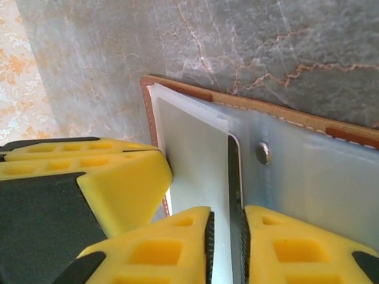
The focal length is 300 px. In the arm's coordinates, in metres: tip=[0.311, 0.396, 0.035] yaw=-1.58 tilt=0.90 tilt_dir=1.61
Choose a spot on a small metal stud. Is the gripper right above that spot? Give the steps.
Small metal stud: pixel (262, 152)
Spot straight below the gripper: (239, 211)
Gap right in the picture ≈ 0.003 m
Gap up in the picture ≈ 0.022 m
Picture right, in the arm's axes = (cos(yaw), sin(yaw)) = (cos(-1.58), sin(-1.58)) = (-0.009, -1.000)
Picture up, in the arm's axes = (-sin(yaw), cos(yaw)) = (1.000, -0.009)
Move = gap right * picture right + gap up * picture up = 0.003 * (-0.009, -1.000) + 0.022 * (1.000, -0.009) = (0.022, -0.003) m
New position = tip + move = (0.311, 0.396) + (0.022, -0.003) = (0.333, 0.393) m
Length of the move = sqrt(0.022^2 + (-0.003)^2) = 0.022 m
Lined up (within 0.02 m)? 0.022 >= 0.02, so no
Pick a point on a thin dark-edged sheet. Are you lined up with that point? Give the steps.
Thin dark-edged sheet: pixel (235, 178)
Spot straight below the gripper: (239, 211)
Gap right in the picture ≈ -0.004 m
Gap up in the picture ≈ 0.010 m
Picture right, in the arm's axes = (cos(yaw), sin(yaw)) = (cos(-1.58), sin(-1.58)) = (-0.009, -1.000)
Picture up, in the arm's axes = (-sin(yaw), cos(yaw)) = (1.000, -0.009)
Move = gap right * picture right + gap up * picture up = -0.004 * (-0.009, -1.000) + 0.010 * (1.000, -0.009) = (0.010, 0.004) m
New position = tip + move = (0.311, 0.396) + (0.010, 0.004) = (0.321, 0.400) m
Length of the move = sqrt(0.010^2 + 0.004^2) = 0.011 m
Lined up (within 0.02 m)? 0.011 < 0.02, so yes
